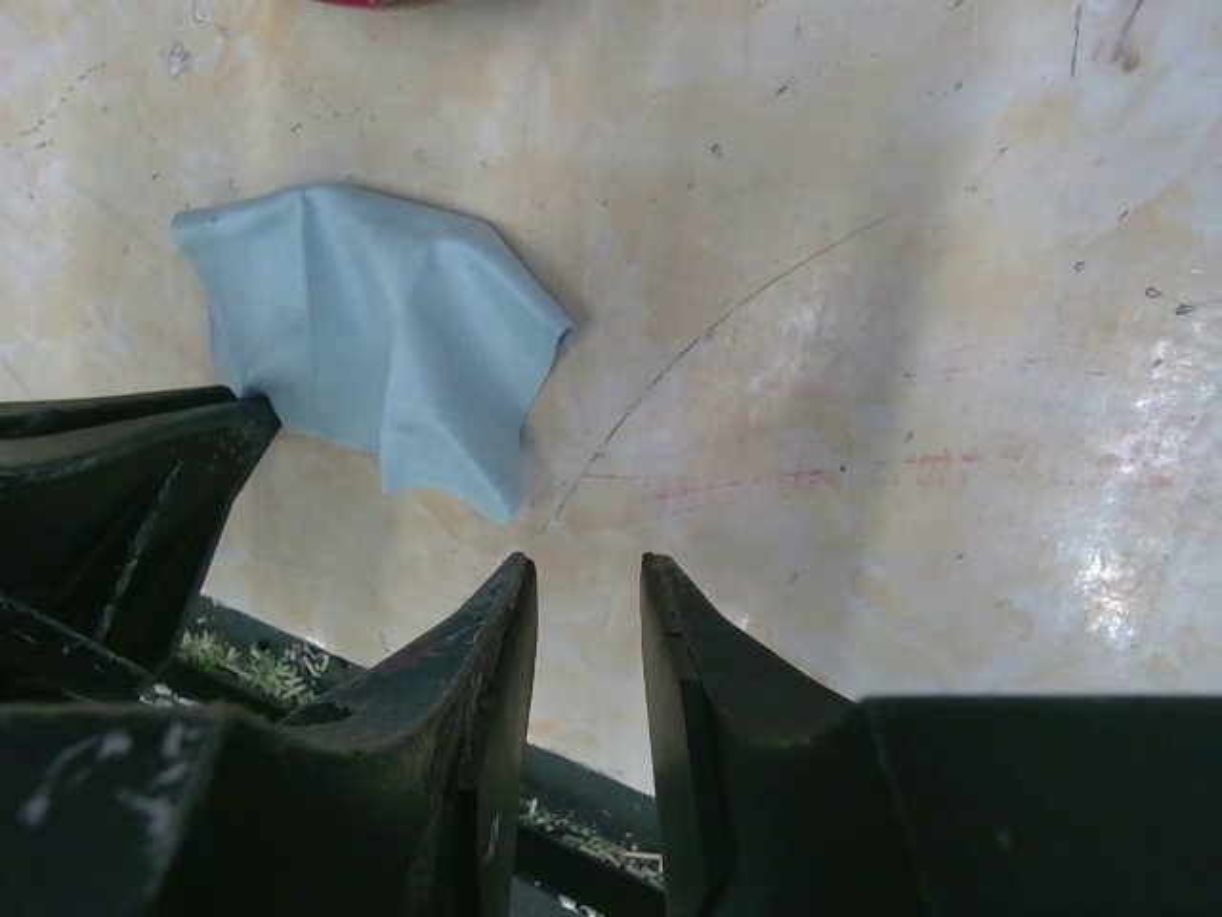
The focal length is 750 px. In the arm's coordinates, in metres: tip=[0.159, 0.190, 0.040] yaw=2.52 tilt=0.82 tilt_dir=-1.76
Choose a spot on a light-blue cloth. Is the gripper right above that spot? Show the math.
Light-blue cloth: pixel (396, 335)
Going straight down, the gripper lands at: (651, 530)
Error right in the image ≈ -0.060 m
Error up in the image ≈ 0.046 m
Image right, in the arm's axes = (cos(yaw), sin(yaw)) = (cos(2.52), sin(2.52)) = (-0.813, 0.582)
Image up, in the arm's axes = (-sin(yaw), cos(yaw)) = (-0.582, -0.813)
Move = error right × image right + error up × image up = -0.060 × (-0.813, 0.582) + 0.046 × (-0.582, -0.813) = (0.022, -0.072) m
Target = tip + move = (0.159, 0.190) + (0.022, -0.072) = (0.181, 0.118) m
Distance to move = √(0.022² + (-0.072)²) = 0.075 m
Lined up (within 0.02 m)? 0.075 ≥ 0.02, so no
